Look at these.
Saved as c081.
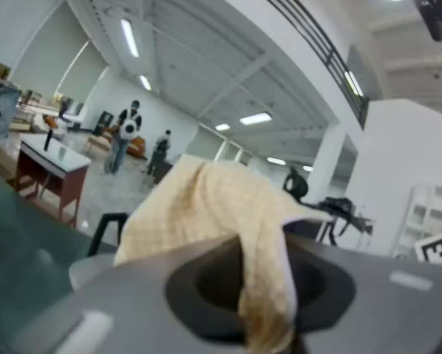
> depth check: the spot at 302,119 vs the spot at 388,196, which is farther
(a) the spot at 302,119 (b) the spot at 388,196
(a) the spot at 302,119
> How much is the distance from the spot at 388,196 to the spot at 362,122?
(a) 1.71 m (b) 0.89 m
(a) 1.71 m
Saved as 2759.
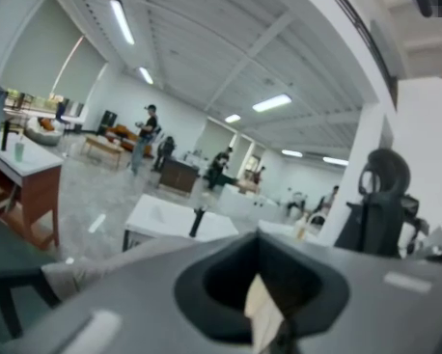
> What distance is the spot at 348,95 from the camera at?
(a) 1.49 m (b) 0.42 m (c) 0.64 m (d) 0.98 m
(a) 1.49 m
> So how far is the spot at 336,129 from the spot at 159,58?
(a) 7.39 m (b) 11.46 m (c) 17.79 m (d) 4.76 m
(d) 4.76 m
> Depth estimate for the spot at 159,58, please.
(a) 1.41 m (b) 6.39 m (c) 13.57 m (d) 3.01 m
(d) 3.01 m
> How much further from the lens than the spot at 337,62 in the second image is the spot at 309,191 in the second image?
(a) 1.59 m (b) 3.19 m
(b) 3.19 m
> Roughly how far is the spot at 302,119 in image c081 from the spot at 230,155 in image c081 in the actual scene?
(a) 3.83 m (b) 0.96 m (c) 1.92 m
(a) 3.83 m
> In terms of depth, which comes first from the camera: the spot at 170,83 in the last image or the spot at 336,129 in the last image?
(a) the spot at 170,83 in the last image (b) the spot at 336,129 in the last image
(b) the spot at 336,129 in the last image
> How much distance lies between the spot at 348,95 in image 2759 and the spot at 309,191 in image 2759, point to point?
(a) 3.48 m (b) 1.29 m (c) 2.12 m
(a) 3.48 m
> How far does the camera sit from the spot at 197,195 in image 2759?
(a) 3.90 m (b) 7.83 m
(a) 3.90 m
